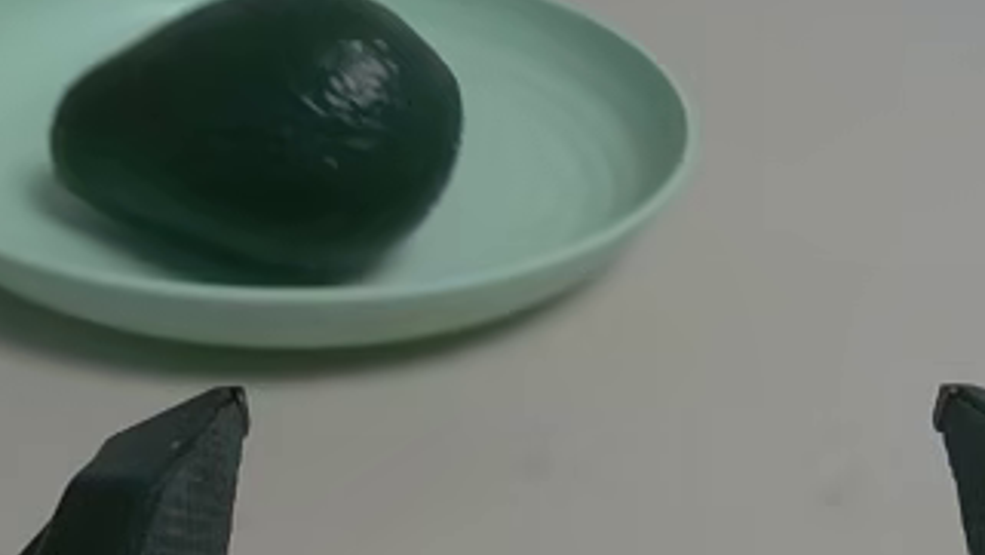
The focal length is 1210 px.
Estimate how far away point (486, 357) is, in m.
0.242
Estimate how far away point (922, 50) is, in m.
0.399
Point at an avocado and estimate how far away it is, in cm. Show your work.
Pixel: (274, 136)
Edge pixels: (88, 71), (450, 174)
Size in the image = √((450 - 88)² + (174 - 71)²) = 376 px
Physical size ≈ 7.5 cm
Distance from the camera = focal length · physical size / size in the image = 1210 · 7.5 / 376 = 24.1 cm
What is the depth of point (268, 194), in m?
0.226
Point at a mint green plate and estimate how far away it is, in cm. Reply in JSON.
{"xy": [575, 121], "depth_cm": 31.6}
